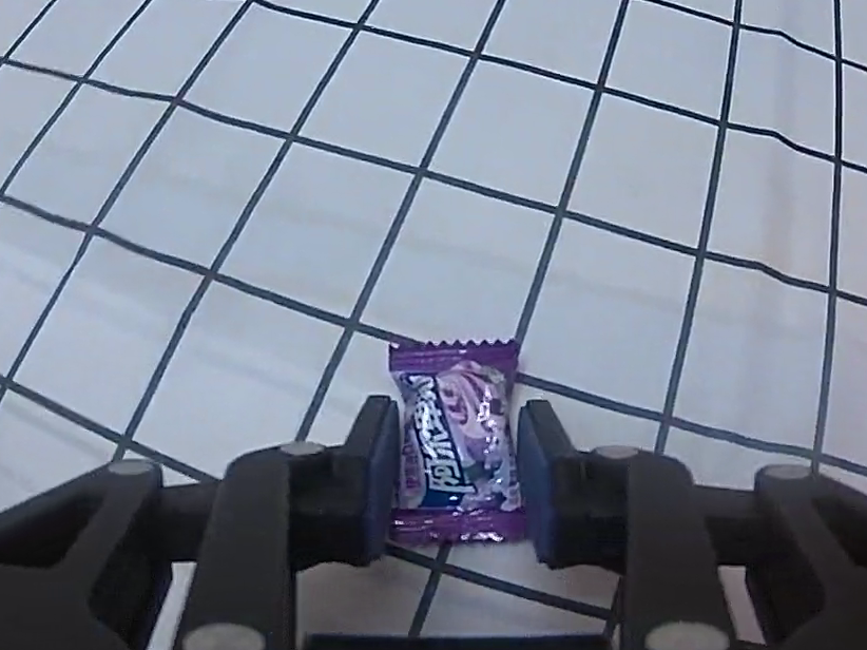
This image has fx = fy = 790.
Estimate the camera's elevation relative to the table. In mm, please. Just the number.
168
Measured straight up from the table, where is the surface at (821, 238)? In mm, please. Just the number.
0
